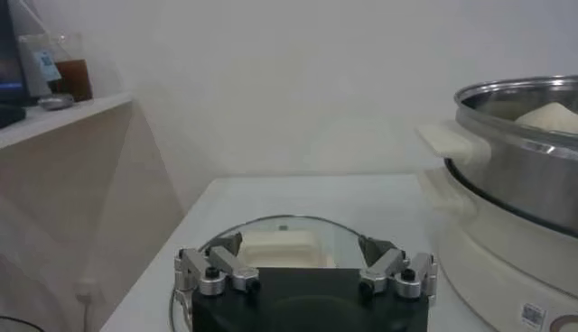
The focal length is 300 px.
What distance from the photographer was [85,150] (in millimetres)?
735

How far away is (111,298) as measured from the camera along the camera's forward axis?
93.3 centimetres

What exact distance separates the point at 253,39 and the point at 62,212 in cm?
71.7

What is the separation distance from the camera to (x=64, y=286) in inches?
37.02

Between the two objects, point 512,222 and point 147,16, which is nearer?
point 512,222

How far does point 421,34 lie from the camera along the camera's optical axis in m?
0.543

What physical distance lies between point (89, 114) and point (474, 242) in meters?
0.656

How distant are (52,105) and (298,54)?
46.8cm

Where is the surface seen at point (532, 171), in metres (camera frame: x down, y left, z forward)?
(0.003, -0.185, 0.225)

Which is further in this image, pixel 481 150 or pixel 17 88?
pixel 17 88

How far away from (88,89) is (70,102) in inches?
2.33

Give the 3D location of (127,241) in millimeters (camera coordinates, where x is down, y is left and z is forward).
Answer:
(208, 459, 831)

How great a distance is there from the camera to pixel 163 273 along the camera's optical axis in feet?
1.411

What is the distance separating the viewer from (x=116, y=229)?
0.820m

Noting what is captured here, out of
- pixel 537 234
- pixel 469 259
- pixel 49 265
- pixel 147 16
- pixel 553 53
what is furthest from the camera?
pixel 49 265

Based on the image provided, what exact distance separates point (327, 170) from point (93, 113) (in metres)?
0.488

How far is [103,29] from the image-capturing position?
0.619m

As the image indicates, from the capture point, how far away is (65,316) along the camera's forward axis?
0.995 metres

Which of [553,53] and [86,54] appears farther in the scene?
[86,54]

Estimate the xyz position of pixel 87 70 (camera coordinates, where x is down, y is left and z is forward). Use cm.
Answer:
(-19.9, 41.9, 60.6)

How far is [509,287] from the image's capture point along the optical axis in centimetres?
26.5

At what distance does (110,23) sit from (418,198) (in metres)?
0.710

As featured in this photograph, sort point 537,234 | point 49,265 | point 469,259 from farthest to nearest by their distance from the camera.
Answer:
1. point 49,265
2. point 469,259
3. point 537,234
